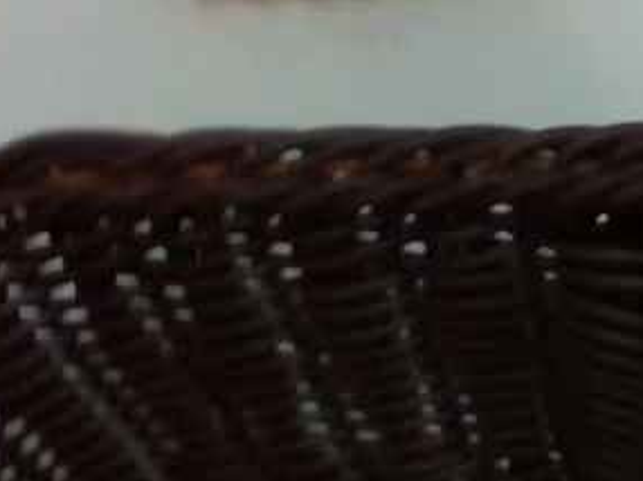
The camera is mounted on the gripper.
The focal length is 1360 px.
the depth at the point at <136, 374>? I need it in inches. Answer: Around 11.6 in
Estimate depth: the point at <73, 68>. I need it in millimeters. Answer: Around 412 mm
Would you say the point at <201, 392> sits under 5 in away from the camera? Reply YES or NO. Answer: NO
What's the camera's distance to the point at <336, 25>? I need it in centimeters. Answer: Around 42.0 cm
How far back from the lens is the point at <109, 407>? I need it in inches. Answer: Around 11.9 in
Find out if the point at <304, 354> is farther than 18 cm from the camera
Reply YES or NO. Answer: YES
